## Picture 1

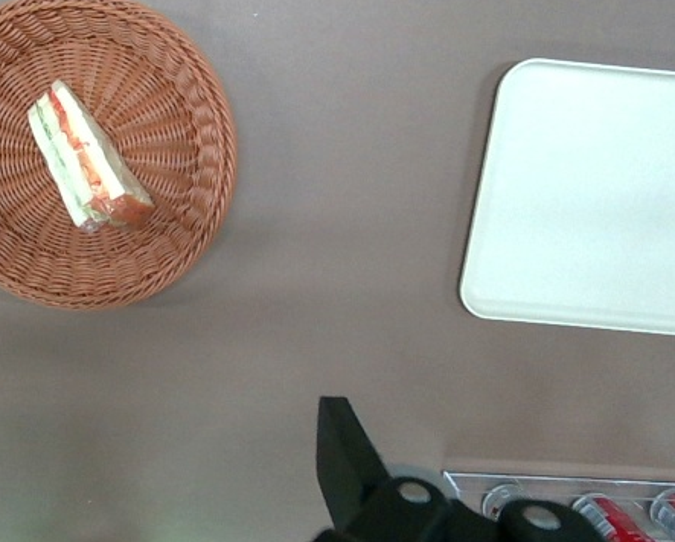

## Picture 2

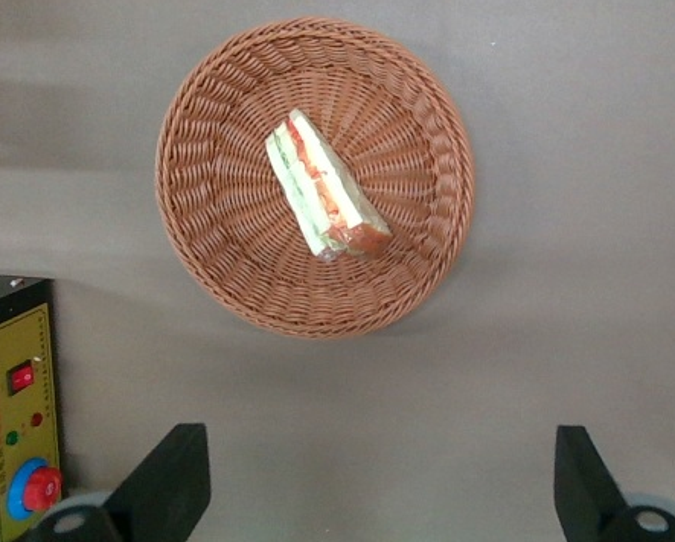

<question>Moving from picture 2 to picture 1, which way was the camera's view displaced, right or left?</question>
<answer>right</answer>
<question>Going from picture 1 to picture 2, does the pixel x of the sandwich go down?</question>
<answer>no</answer>
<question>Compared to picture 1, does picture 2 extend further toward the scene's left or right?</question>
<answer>left</answer>
